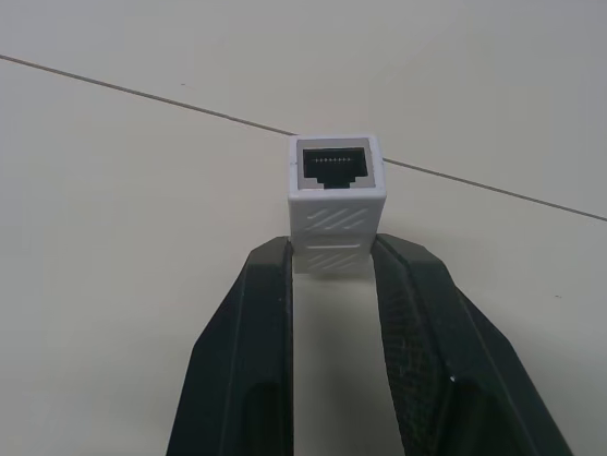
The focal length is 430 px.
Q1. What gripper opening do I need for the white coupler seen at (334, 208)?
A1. ~2.0cm

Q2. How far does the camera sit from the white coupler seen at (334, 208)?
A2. ~9.1cm

